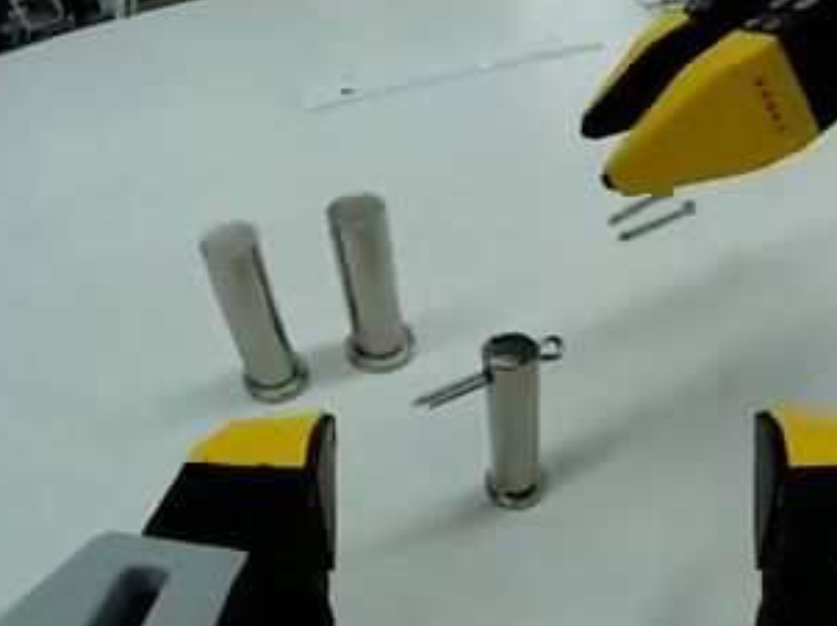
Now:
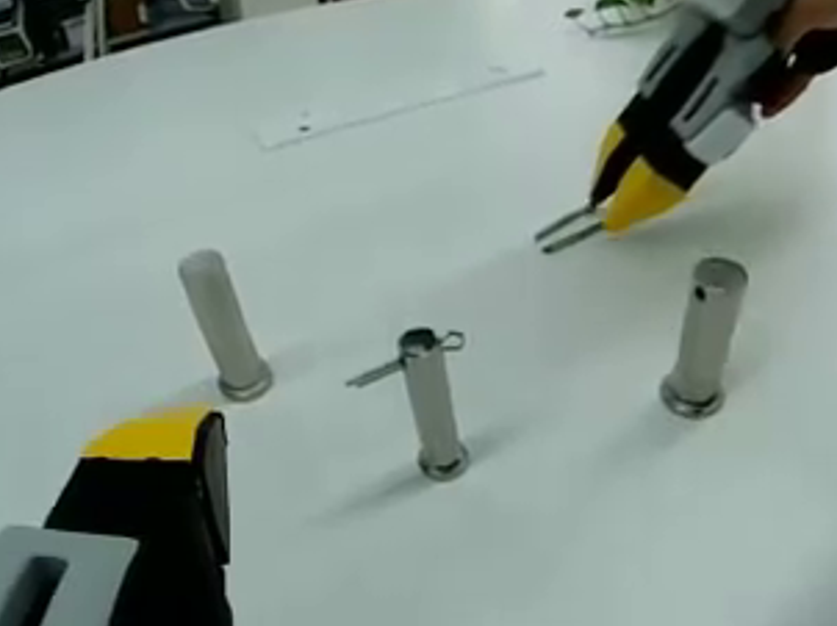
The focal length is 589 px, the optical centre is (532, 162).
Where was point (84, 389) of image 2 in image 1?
[89, 377]
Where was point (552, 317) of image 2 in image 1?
[633, 313]
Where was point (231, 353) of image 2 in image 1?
[259, 344]
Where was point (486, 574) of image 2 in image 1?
[567, 622]
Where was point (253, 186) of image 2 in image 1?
[290, 152]
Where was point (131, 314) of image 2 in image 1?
[147, 291]
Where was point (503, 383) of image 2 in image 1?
[581, 391]
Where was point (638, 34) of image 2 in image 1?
hidden
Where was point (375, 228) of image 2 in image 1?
[428, 203]
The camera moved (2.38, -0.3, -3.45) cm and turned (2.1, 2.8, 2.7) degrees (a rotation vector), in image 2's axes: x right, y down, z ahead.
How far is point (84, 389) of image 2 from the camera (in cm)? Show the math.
Match in image 1: (89, 377)
Lens distortion: too large to triangulate
Depth ≈ 20.1 cm
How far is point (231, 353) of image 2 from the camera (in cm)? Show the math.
Match in image 1: (259, 344)
Lens distortion: too large to triangulate
Depth ≈ 20.5 cm
